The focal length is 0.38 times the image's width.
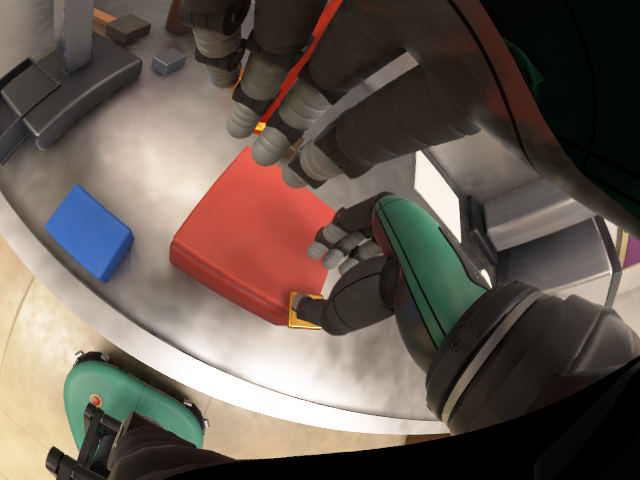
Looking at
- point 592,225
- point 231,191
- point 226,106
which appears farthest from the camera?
point 592,225

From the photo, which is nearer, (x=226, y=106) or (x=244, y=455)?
(x=226, y=106)

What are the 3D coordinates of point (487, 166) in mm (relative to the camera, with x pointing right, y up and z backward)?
(625, 274, -719)

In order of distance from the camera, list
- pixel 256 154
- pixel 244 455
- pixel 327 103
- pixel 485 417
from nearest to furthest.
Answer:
pixel 485 417 < pixel 327 103 < pixel 256 154 < pixel 244 455

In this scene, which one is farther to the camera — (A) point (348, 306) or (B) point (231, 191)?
(B) point (231, 191)

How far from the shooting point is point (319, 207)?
0.893 feet

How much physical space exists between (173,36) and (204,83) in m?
0.18

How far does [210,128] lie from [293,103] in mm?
295

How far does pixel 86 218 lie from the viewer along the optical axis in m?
0.15

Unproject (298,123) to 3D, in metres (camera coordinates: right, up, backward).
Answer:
(-0.008, 0.043, -0.082)

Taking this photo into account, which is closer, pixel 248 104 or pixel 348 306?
pixel 248 104

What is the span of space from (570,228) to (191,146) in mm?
1279

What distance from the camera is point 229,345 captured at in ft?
0.78

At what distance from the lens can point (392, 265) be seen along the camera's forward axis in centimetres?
9.7

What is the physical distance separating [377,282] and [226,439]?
4.084 feet

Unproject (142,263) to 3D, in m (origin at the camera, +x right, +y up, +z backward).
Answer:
(-0.190, -0.025, -0.208)

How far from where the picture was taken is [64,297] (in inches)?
5.16

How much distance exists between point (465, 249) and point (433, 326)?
779 mm

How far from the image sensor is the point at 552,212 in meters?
0.55

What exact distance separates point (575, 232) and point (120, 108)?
1396 mm

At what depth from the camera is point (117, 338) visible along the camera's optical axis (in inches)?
6.14

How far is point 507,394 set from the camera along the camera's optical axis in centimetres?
3.4

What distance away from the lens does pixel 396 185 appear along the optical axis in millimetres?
540
